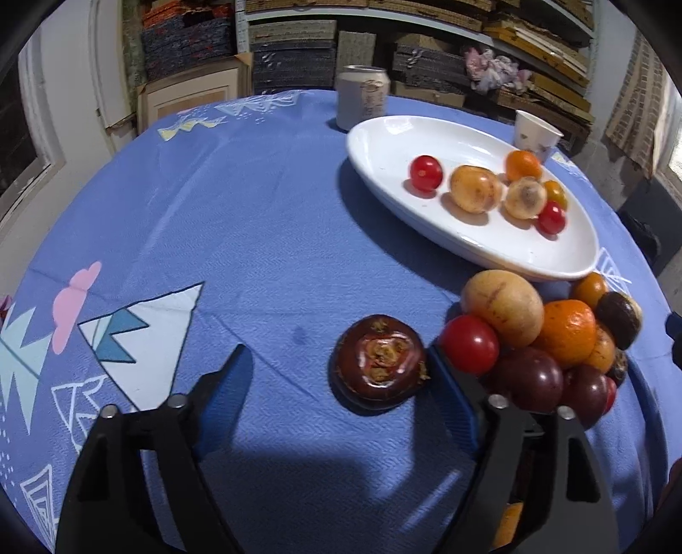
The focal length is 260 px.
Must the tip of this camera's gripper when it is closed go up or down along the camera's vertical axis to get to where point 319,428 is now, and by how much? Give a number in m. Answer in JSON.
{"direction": "down", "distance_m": 0.029}

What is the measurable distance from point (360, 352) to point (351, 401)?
0.085ft

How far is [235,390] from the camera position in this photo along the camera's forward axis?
0.089 m

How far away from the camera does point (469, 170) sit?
0.542 feet

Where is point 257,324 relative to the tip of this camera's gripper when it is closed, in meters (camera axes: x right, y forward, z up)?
(-0.041, 0.000, 0.012)

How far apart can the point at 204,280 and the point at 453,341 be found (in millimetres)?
141

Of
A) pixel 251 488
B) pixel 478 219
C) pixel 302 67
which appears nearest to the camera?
pixel 251 488

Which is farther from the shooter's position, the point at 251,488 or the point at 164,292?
the point at 164,292

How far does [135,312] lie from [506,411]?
0.637 ft

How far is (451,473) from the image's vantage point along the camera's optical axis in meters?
0.085

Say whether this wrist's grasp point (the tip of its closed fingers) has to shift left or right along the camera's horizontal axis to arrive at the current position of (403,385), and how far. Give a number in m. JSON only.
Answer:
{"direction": "right", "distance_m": 0.027}

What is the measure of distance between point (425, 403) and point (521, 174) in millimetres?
245

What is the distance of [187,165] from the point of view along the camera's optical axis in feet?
0.794

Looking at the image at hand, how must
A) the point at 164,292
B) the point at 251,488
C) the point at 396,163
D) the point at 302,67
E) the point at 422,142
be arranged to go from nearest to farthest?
the point at 251,488 → the point at 164,292 → the point at 396,163 → the point at 422,142 → the point at 302,67

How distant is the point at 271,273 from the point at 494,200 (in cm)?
16.5

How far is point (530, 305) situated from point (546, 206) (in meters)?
0.147

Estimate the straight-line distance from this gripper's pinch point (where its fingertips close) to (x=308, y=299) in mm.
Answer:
31

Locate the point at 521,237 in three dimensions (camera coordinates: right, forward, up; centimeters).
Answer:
(15.2, 17.5, 3.6)

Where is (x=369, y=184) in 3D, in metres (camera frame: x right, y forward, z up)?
(0.021, 0.159, 0.062)

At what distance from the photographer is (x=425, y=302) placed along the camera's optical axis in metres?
0.142

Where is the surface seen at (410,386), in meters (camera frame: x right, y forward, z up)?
(0.030, 0.097, -0.043)

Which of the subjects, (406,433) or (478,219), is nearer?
(406,433)

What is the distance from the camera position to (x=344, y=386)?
100mm

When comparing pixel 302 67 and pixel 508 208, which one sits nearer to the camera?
pixel 508 208

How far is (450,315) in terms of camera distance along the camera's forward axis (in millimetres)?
137

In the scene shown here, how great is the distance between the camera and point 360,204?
0.196 meters

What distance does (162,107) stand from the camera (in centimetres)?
85.9
